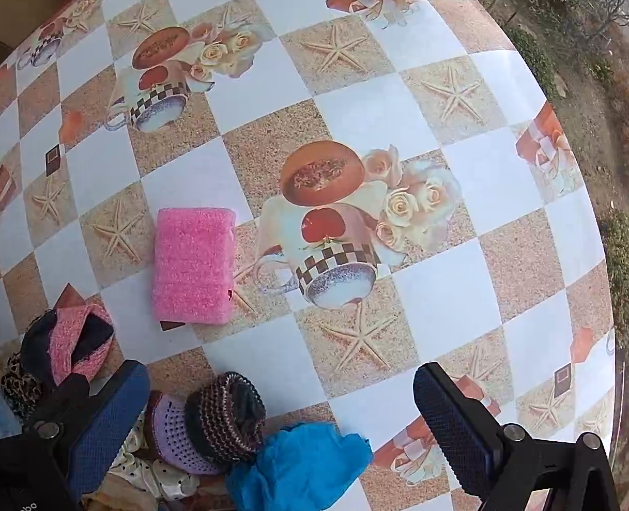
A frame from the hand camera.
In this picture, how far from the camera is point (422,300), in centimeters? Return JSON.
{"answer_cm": 19.4}
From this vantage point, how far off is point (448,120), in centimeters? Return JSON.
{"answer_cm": 19.3}
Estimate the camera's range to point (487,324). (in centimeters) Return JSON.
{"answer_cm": 19.2}
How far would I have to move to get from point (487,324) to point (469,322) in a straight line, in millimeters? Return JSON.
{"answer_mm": 15}
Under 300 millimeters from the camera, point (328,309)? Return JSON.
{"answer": true}
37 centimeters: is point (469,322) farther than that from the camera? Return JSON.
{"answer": false}
